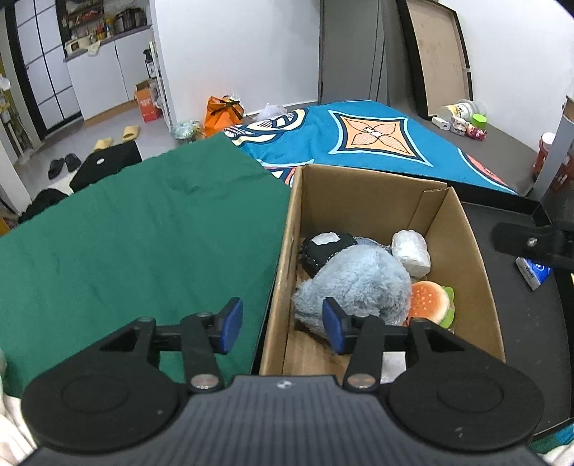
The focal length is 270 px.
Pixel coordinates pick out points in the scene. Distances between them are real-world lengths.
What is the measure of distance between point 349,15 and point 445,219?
1.366m

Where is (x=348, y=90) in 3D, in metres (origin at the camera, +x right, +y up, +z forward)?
(0.366, 0.827, 1.297)

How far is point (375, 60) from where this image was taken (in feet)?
3.356

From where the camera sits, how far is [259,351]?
8.48 inches

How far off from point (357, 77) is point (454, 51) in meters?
0.646

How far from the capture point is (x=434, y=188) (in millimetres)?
221

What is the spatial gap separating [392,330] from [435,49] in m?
0.907

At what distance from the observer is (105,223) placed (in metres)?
0.349

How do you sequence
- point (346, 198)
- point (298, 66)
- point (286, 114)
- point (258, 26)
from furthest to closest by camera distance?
point (298, 66), point (258, 26), point (286, 114), point (346, 198)

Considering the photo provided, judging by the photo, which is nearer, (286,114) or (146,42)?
(286,114)

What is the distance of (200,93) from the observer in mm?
1185

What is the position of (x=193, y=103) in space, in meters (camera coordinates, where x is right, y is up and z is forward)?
(-0.464, 0.703, 1.208)

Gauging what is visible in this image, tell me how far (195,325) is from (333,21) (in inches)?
63.81

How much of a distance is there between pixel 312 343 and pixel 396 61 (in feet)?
2.381

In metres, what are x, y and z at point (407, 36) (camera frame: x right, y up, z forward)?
(0.342, 0.557, 0.513)

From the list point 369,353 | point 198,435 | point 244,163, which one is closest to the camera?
point 198,435

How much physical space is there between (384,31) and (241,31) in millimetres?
880

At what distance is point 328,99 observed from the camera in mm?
1492

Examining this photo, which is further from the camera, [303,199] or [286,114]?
[286,114]

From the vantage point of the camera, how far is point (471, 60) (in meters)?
0.606

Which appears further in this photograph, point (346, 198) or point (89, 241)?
point (89, 241)

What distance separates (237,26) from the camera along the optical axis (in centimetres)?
101.7

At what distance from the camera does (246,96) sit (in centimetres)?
132.0
